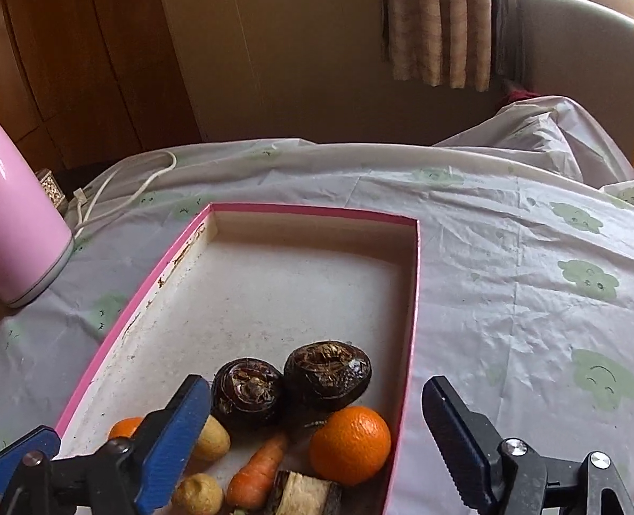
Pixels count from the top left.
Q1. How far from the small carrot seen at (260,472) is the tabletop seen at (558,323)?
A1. 21.9 centimetres.

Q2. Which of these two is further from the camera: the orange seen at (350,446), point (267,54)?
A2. Point (267,54).

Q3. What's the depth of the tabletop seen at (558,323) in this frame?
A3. 18.8 centimetres.

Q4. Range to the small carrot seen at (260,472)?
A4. 13.0 centimetres.

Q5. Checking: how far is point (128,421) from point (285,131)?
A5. 141.0 centimetres.

